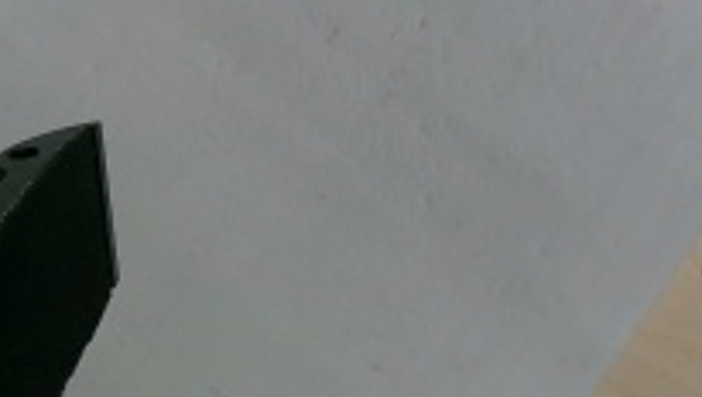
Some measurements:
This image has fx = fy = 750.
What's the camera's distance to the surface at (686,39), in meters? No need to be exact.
approx. 0.25 meters
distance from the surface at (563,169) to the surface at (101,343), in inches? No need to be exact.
approx. 6 inches
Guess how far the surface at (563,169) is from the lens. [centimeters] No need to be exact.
approx. 25 centimeters
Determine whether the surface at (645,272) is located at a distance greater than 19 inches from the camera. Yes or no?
no
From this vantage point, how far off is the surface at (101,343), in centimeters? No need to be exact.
approx. 25 centimeters
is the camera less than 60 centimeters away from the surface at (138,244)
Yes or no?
yes
